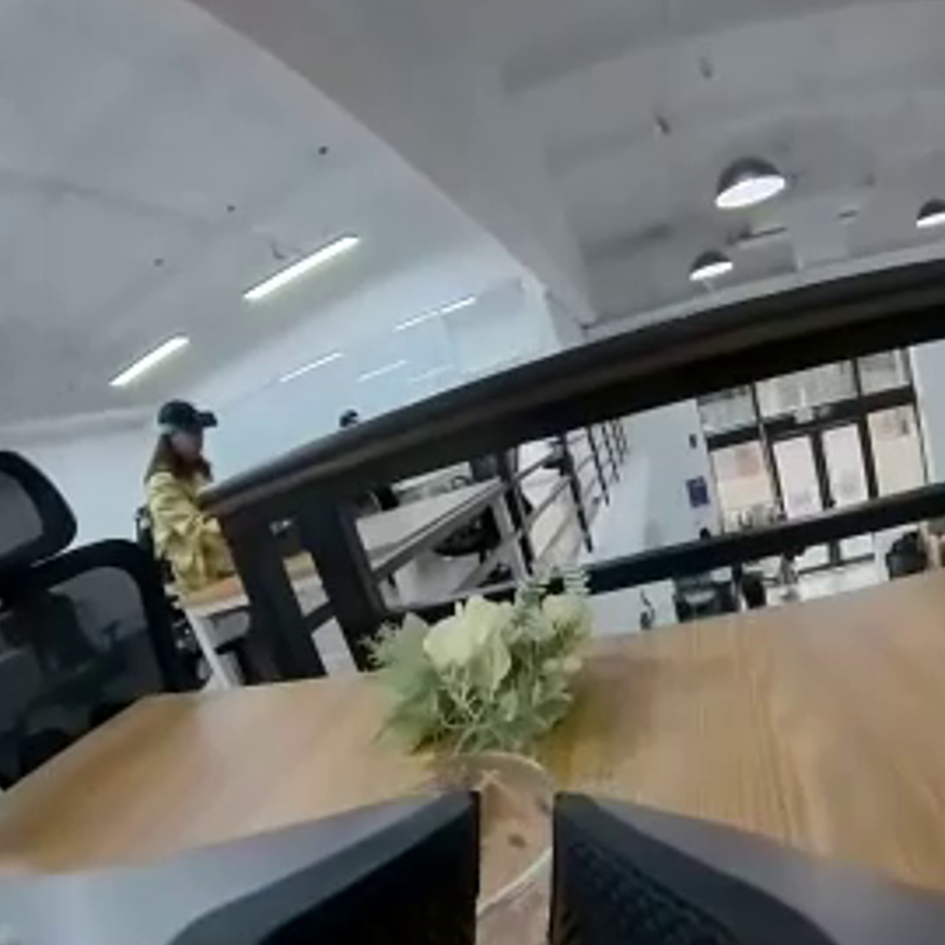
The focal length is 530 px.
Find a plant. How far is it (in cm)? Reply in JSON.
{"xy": [474, 680], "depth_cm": 36.7}
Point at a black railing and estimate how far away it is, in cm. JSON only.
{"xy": [918, 302], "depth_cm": 42.6}
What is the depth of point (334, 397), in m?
5.539
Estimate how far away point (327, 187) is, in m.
4.249
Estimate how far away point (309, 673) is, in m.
0.761
